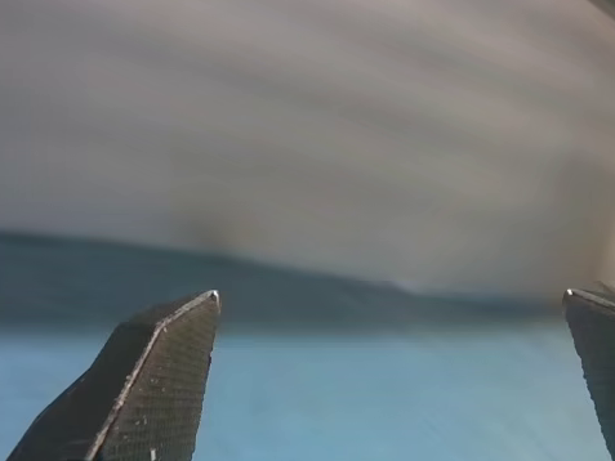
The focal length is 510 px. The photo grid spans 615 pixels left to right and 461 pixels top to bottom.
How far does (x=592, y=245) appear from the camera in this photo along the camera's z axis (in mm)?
794

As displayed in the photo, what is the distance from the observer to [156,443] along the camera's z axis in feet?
0.237

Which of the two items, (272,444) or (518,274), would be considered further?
(518,274)

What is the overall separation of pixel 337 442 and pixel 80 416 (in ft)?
0.894

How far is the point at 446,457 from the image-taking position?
0.315m

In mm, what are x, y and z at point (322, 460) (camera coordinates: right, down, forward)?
(9, 135, 287)

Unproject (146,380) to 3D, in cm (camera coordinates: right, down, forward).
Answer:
(-2.2, 2.1, 7.0)

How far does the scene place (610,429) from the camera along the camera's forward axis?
3.22 inches

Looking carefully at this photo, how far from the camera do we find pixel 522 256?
2.450 ft

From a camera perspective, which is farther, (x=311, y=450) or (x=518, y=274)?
(x=518, y=274)

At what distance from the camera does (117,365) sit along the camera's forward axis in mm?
70

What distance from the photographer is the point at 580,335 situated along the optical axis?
0.093 metres

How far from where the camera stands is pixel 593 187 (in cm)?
76.0

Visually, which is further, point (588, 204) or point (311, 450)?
point (588, 204)

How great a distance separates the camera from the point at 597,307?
0.087m

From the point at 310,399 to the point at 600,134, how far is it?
2.099 ft

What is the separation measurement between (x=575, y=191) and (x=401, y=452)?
59.7 centimetres

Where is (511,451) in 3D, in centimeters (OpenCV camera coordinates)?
(14.4, 15.6, 33.8)

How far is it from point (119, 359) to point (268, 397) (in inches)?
11.28

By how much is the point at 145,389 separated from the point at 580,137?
0.798 metres

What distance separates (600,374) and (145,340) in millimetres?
78
